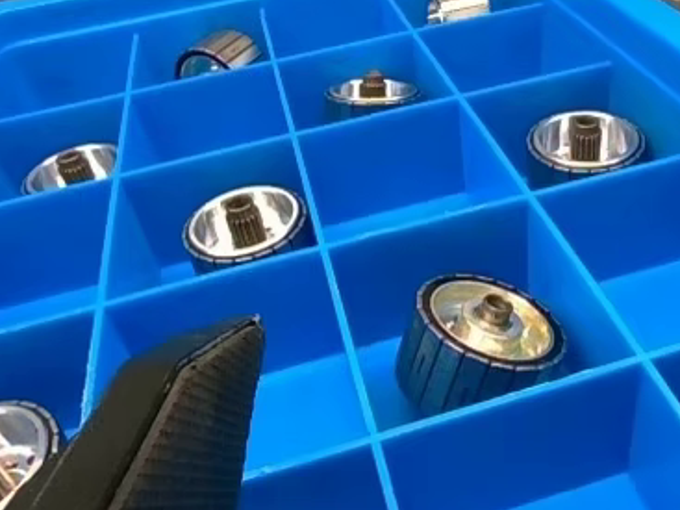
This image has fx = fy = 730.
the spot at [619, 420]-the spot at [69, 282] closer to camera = The spot at [619, 420].
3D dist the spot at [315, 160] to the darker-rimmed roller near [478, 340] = 8.6 cm.
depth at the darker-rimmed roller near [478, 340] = 15.4 cm.
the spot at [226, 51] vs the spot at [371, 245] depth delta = 9.8 cm.
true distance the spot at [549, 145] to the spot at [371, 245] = 7.1 cm.
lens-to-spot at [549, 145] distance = 20.8 cm.
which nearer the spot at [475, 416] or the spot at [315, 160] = The spot at [475, 416].
